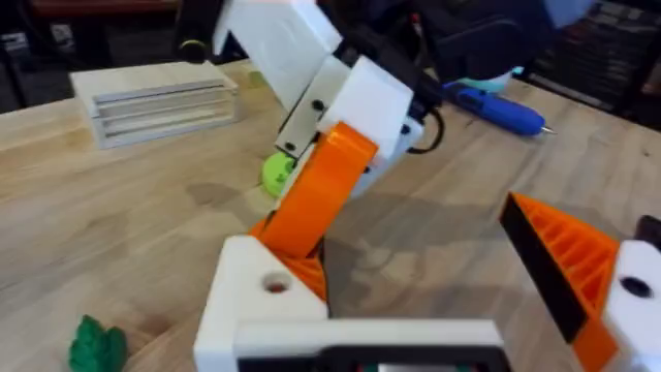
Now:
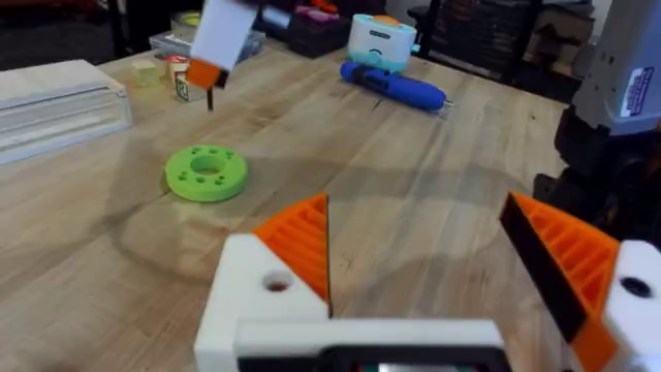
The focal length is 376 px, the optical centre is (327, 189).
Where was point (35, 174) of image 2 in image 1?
[158, 153]
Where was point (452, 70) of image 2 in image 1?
[556, 96]
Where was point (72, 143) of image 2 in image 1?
[188, 131]
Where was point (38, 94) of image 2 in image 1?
[169, 87]
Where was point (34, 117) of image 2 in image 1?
[163, 105]
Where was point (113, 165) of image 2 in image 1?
[218, 154]
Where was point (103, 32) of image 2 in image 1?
hidden
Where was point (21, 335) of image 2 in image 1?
[135, 284]
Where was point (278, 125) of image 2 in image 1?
hidden
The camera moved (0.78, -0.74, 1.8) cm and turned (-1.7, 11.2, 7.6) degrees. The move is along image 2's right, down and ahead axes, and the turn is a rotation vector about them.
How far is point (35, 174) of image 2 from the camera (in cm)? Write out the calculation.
In image 1: (158, 153)
Lens distortion: small
With the camera's turn undone = (158, 153) rotated by (1.7, -11.2, -7.6) degrees = (55, 167)
Parallax in x = 55 - 35 = 20 px
Pixels from centre = 55 - 327 = -272 px
Depth = (focal length * move right - pixels from centre * move ahead) / parallax = (376 * 0.78 - (-272) * 1.8) / 20 = (293.28 - (-489.6)) / 20 = 782.88 / 20 = 39.1 cm
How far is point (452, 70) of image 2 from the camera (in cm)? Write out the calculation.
In image 1: (556, 96)
Lens distortion: small
With the camera's turn undone = (556, 96) rotated by (1.7, -11.2, -7.6) degrees = (453, 70)
Parallax in x = 453 - 452 = 1 px, too small to triangulate
Estimated depth ≈ 89.6 cm
